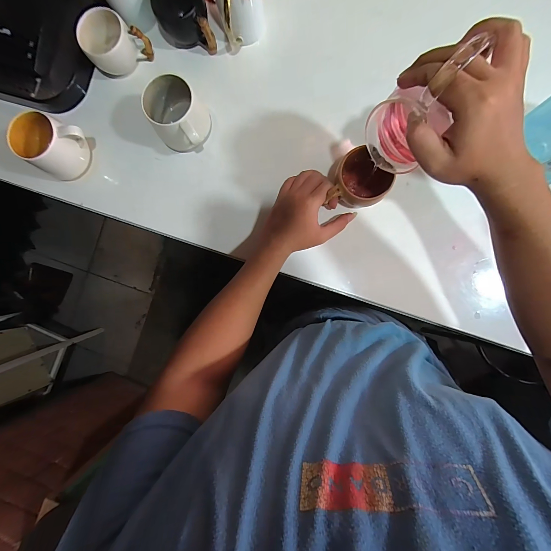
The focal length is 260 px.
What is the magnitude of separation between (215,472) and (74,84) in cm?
63.0

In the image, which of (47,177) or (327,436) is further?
(47,177)

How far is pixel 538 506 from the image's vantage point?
0.459 feet

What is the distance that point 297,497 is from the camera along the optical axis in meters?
0.151

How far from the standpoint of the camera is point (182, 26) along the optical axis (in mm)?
430

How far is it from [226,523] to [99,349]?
160.5cm

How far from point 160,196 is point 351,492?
1.604 ft

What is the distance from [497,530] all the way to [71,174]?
0.641 m

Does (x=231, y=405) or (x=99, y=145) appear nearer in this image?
(x=231, y=405)

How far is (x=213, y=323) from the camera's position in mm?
337

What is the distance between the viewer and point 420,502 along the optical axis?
141 mm

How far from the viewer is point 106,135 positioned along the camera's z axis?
0.471 m

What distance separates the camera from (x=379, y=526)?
13.6 cm

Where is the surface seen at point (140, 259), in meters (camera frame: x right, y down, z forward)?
(-0.692, -0.082, 1.351)

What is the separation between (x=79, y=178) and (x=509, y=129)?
598mm

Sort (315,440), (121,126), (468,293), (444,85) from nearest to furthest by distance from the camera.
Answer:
1. (315,440)
2. (444,85)
3. (468,293)
4. (121,126)

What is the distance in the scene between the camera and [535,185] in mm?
240

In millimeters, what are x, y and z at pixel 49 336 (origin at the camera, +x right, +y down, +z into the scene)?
(-1111, 301, 1296)

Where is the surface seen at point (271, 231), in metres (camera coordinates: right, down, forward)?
(-0.006, -0.067, 0.405)

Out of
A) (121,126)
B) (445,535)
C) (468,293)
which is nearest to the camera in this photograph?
(445,535)

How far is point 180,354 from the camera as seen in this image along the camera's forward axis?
0.315 metres

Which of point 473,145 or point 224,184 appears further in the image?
point 224,184

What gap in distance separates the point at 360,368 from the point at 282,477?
131 mm
